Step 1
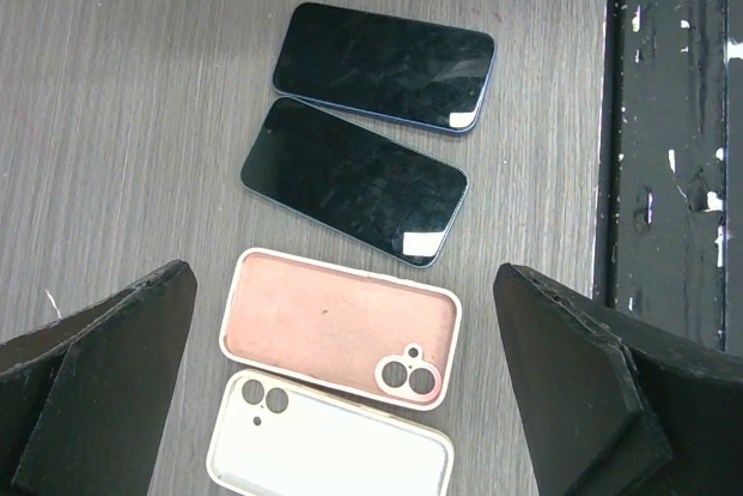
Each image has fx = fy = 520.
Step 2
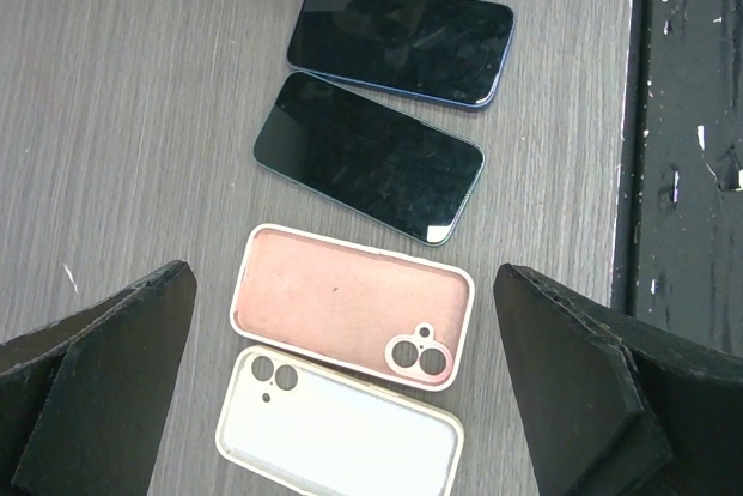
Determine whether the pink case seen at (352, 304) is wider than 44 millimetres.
Yep

